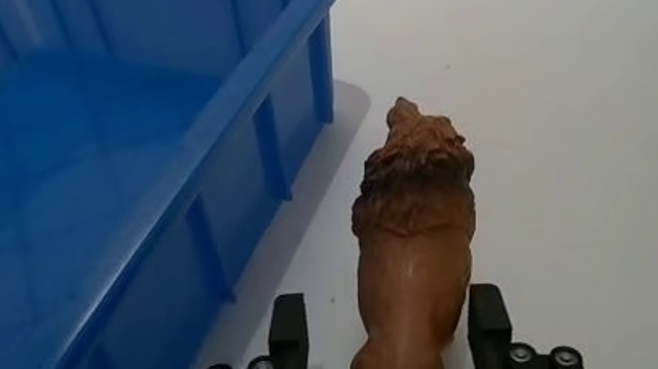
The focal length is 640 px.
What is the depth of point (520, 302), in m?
0.218
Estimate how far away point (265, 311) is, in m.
0.212
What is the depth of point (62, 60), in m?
0.310
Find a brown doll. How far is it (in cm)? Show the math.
Position in the image: (408, 245)
Endpoints: (358, 270), (469, 271)
Apparent size = √((469 - 358)² + (271 - 270)²) = 111 px
Actual size ≈ 3.1 cm
Distance = focal length × actual size / apparent size = 640 × 3.1 / 111 = 17.9 cm
